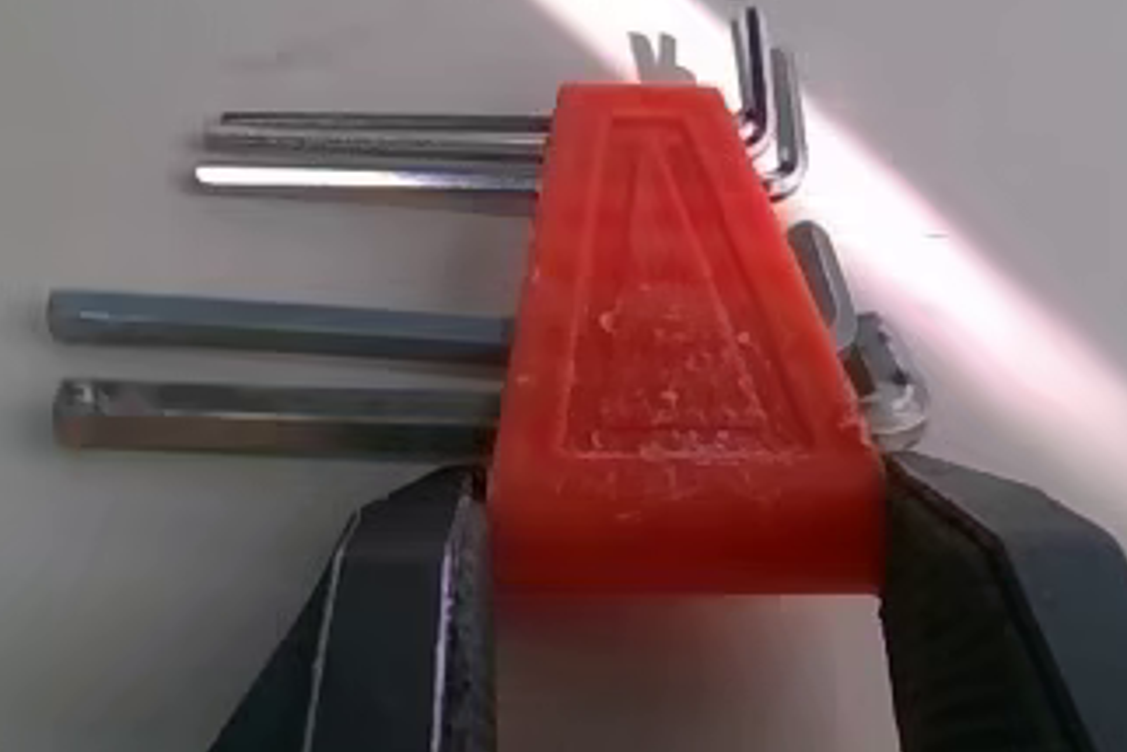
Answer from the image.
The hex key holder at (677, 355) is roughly 0.023 meters across.
